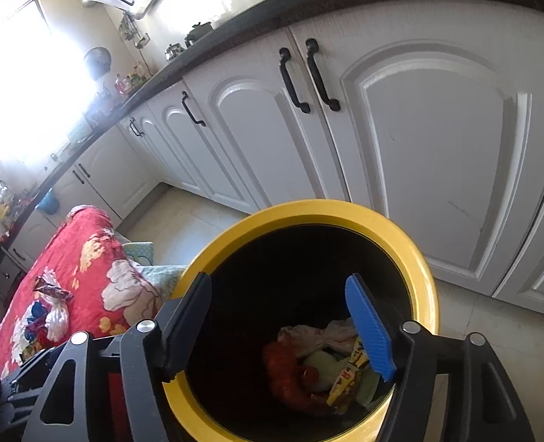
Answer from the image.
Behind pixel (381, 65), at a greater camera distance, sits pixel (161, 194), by 150.8 cm.
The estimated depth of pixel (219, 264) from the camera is 29.6 cm.
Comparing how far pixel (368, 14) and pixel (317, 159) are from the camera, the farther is pixel (317, 159).
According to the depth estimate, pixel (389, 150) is 35.8 cm from the camera.
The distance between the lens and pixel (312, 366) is 33.9 cm.
